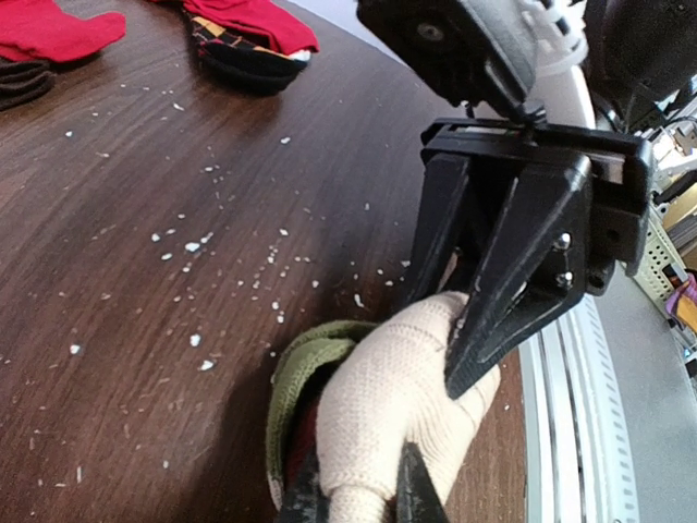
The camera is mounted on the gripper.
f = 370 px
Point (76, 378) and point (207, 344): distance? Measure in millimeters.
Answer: Roughly 47 millimeters.
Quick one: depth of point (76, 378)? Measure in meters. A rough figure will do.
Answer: Roughly 0.09 meters.
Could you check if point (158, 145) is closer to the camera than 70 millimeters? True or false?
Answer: False.
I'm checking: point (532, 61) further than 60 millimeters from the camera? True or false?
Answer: True.
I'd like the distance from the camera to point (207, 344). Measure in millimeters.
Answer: Roughly 117 millimeters.
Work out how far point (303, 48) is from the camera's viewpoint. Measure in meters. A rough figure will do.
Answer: Roughly 0.28 meters.
